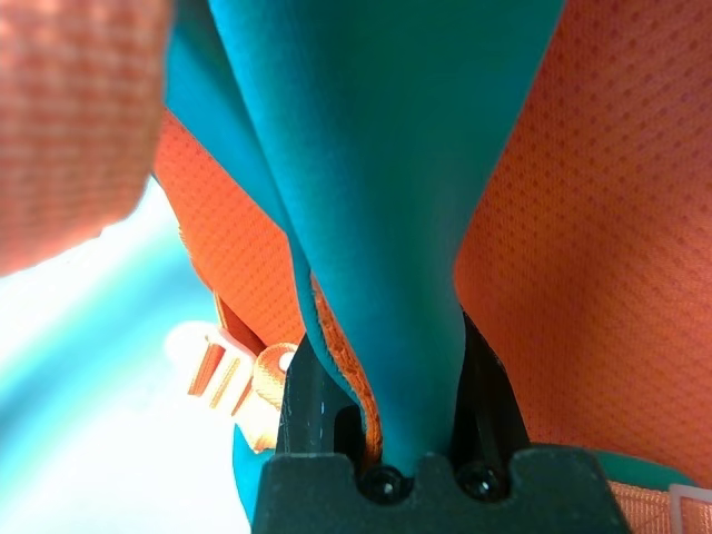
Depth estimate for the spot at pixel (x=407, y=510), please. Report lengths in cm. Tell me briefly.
The range from the camera to the spot at pixel (x=407, y=510) is 6.1cm.

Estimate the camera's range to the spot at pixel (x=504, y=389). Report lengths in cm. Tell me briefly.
Along the camera's viewing axis, the spot at pixel (x=504, y=389) is 8.2cm out.

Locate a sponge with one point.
No sponge in view, so I can't say.

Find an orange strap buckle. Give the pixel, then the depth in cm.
(x=228, y=373), 15.5cm

